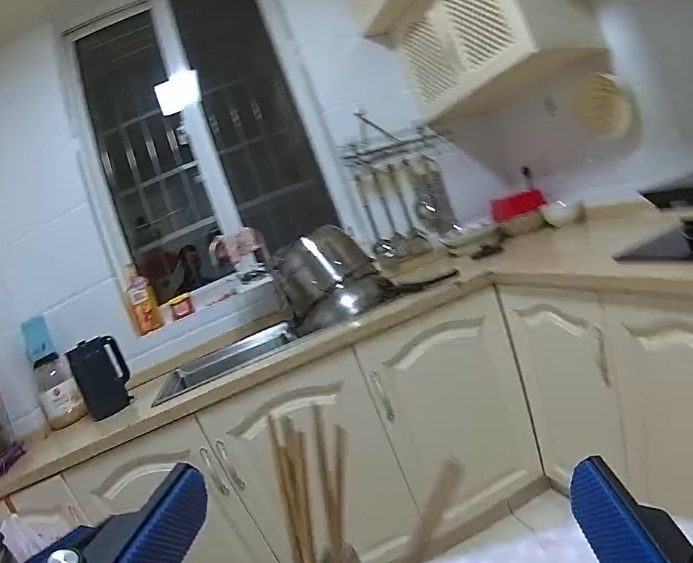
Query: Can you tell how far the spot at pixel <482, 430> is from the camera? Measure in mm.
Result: around 1230 mm
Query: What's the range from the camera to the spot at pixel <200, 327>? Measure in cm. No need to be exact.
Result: around 161 cm
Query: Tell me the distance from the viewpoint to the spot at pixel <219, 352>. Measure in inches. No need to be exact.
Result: around 58 in
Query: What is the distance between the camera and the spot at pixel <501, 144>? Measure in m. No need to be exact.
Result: around 1.84 m
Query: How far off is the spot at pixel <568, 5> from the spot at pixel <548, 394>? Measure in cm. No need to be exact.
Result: around 115 cm
